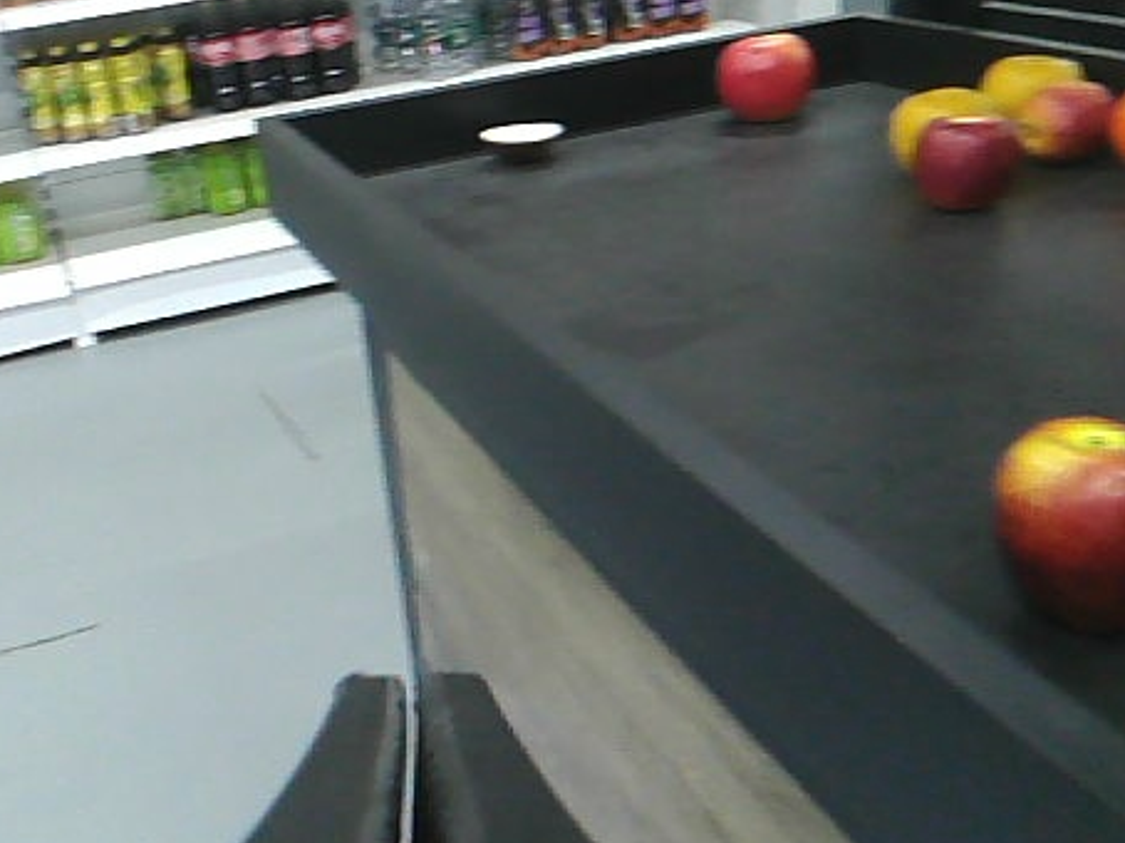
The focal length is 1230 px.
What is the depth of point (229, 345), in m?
2.815
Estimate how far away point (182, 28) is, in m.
2.998
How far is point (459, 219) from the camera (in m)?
1.119
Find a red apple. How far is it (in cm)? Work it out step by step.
Position in the image: (1098, 497)
Edges: (1097, 417), (1097, 631)
Span in pixels = 631 - 417 = 214 px
True span ≈ 8.7 cm
Depth = focal length · true span / span in pixels = 1230 · 8.7 / 214 = 50.0 cm
